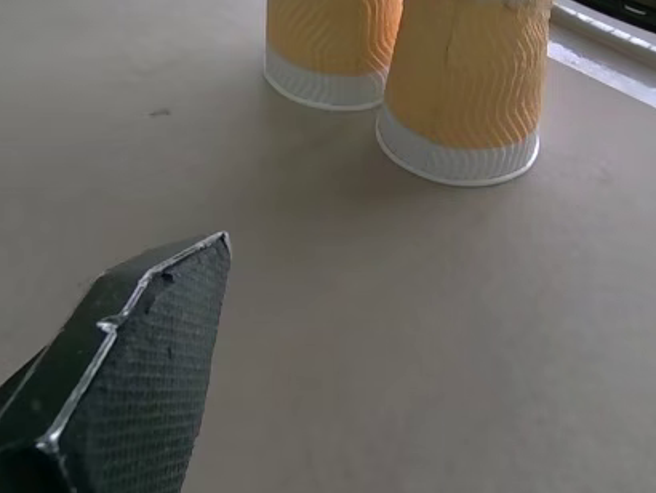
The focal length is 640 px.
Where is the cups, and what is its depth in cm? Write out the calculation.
Location: (458, 60)
Opposite edges: (394, 50), (545, 66)
Size in pixels = sqrt((545 - 394)**2 + (66 - 50)**2) = 152 px
Real size ~ 5.9 cm
Depth = focal length * real size / size in pixels = 640 * 5.9 / 152 = 24.8 cm
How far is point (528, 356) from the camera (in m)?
0.197
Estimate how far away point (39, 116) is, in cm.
27.3
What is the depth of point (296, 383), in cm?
18.6
